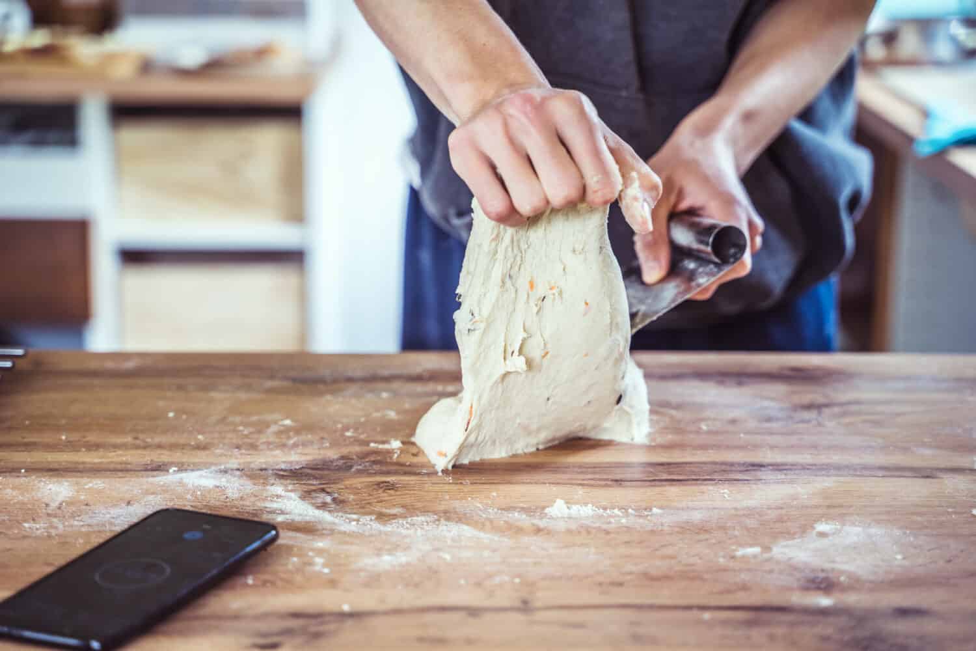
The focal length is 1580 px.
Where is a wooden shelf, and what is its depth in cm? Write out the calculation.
Location: (210, 235)
Edge pixels: (118, 234), (304, 237)
Size in the image = sqrt((304 - 118)^2 + (237 - 234)^2) = 186 px
Physical size ≈ 33.0 cm
Distance = focal length * physical size / size in the image = 1580 * 33.0 / 186 = 280.3 cm
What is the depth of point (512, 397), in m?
1.367
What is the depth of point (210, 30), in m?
3.104
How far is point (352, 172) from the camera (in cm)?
319.4
